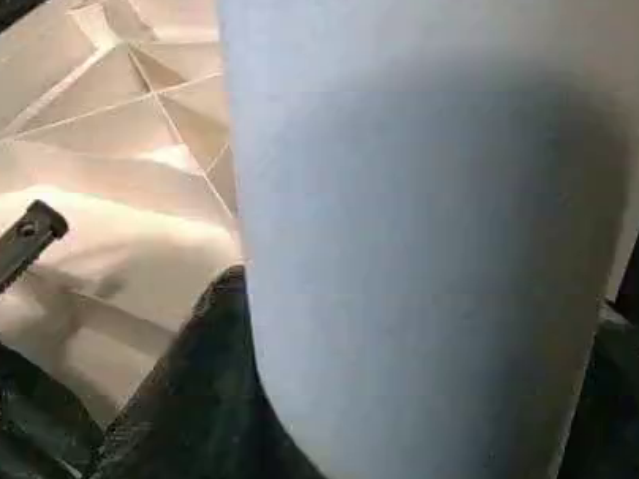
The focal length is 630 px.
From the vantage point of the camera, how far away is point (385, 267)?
53 millimetres

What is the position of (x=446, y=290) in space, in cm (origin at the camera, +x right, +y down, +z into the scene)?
(1.1, 0.4, 5.3)

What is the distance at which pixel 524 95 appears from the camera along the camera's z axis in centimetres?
4.5

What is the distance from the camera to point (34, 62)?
0.495 m

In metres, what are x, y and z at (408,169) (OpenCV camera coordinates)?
(0.007, -0.005, 0.049)

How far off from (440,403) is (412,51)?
0.033 m

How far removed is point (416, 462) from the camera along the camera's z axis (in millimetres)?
63

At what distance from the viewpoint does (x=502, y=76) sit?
4.4 cm

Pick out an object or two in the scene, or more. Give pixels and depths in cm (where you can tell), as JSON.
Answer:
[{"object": "leg", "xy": [435, 181], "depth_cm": 4.9}, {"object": "ribbed underside", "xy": [105, 133]}]

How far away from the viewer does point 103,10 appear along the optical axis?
52.3 cm

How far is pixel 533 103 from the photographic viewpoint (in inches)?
1.79

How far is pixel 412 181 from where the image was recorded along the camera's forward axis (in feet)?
0.162
